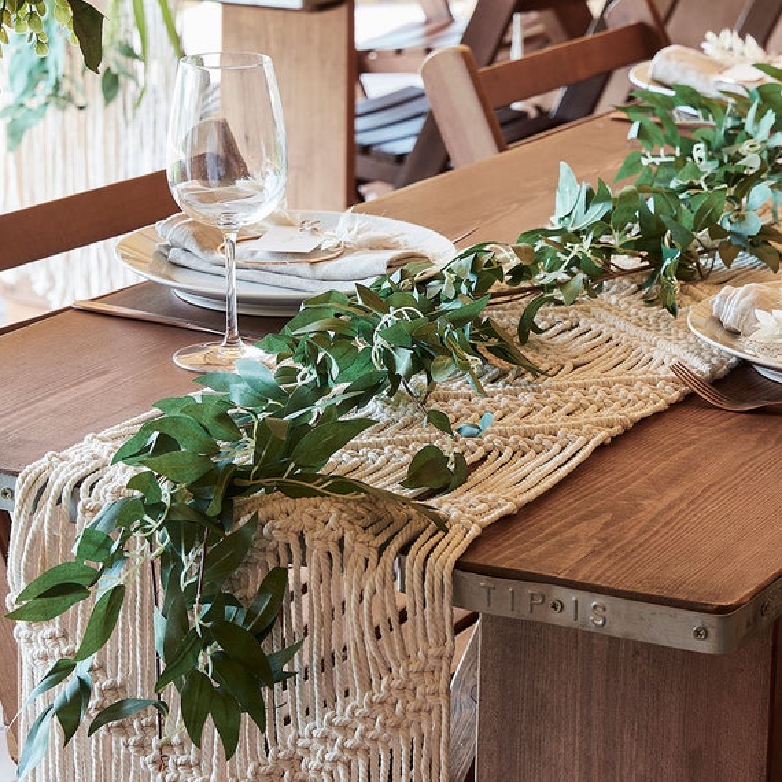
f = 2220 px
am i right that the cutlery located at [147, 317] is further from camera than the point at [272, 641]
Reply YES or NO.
YES
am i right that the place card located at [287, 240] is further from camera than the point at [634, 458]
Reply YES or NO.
YES
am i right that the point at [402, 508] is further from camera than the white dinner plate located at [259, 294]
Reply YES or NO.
NO
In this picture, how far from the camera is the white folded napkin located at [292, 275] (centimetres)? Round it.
about 171 centimetres
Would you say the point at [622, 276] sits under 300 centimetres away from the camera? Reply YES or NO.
YES
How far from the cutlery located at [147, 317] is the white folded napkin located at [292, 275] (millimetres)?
about 117 millimetres
